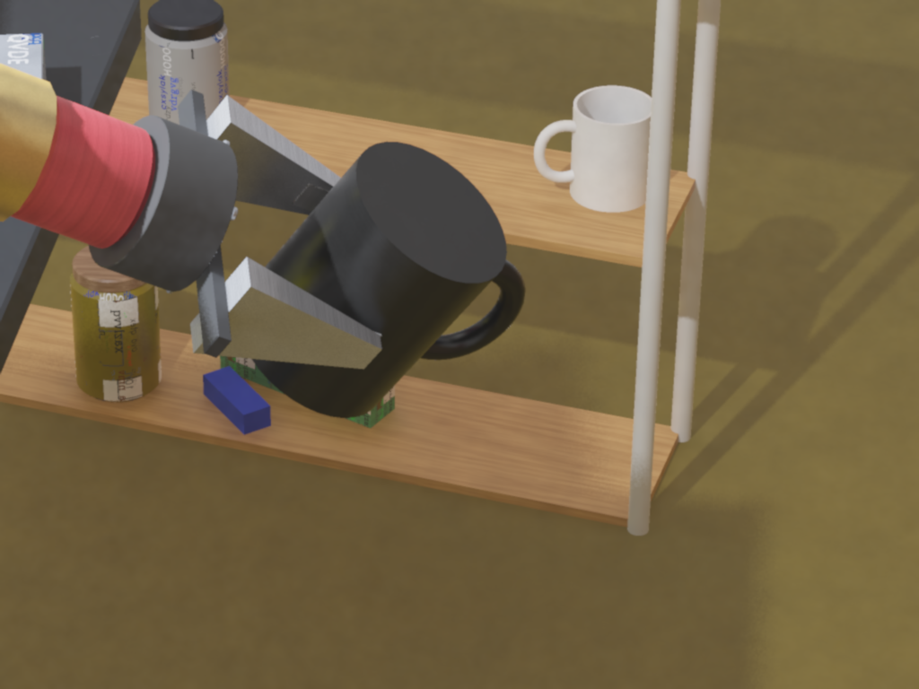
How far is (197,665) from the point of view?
8.646ft

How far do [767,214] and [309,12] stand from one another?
0.70m

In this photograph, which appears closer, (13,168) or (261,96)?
(13,168)

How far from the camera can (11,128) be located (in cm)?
103.9

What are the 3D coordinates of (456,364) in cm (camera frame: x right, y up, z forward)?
(-0.3, -2.0, 303.9)

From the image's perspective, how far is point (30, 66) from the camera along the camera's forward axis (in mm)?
1631

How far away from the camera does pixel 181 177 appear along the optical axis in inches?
42.15

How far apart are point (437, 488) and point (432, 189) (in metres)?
1.74

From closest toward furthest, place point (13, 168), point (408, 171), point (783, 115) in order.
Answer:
1. point (13, 168)
2. point (408, 171)
3. point (783, 115)

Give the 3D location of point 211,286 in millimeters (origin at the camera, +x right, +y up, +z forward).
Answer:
(-88, 21, 1077)

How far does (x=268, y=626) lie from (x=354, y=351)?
1599mm

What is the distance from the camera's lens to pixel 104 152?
106.2 cm

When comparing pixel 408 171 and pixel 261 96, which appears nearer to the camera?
pixel 408 171

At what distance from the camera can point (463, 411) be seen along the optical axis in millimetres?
2952

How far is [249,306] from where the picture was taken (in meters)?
1.07

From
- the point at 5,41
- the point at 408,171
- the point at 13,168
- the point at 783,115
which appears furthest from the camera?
the point at 783,115

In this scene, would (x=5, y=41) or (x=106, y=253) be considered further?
(x=5, y=41)

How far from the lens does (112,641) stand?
2662 mm

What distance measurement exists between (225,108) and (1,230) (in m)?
0.45

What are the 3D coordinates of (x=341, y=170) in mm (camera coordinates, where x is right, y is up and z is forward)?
(-108, 160, 2776)

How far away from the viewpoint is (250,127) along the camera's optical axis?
1.13 metres

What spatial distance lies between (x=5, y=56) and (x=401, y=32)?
2.02 metres

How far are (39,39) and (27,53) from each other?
1.8 cm
